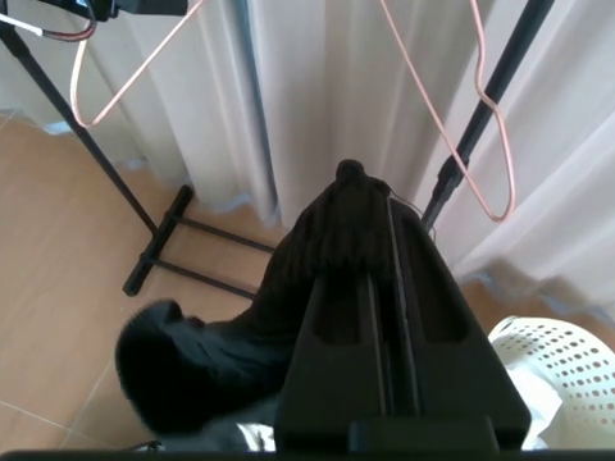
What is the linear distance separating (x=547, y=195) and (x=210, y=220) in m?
1.043

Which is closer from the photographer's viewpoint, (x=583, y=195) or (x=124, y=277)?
(x=583, y=195)

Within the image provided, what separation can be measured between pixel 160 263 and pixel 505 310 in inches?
43.92

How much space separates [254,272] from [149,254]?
336 mm

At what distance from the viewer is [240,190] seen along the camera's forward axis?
143.0 centimetres

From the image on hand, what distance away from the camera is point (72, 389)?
1.237m

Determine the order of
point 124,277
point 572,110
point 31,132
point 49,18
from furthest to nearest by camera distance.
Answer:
1. point 31,132
2. point 124,277
3. point 49,18
4. point 572,110

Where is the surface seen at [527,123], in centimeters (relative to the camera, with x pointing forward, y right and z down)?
(73.2, 40.3, -19.6)

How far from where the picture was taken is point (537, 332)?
998mm

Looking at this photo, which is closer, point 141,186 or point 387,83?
point 387,83

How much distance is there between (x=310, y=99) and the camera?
88.8cm

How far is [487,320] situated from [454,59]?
91.3 cm

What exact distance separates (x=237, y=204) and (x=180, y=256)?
26.0 cm

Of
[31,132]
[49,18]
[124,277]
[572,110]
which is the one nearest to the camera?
[572,110]

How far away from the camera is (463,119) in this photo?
72.9cm

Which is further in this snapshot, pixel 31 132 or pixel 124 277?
pixel 31 132

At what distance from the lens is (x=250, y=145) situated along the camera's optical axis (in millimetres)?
1043

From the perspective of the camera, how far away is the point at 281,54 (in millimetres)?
772

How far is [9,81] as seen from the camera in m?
1.391

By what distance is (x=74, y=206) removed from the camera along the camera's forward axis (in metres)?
1.507

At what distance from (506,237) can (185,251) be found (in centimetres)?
99.1

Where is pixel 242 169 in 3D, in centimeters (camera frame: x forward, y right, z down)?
(128.6, -19.1, -18.3)

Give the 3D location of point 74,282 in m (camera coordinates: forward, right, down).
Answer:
(1.380, -0.727, 0.164)
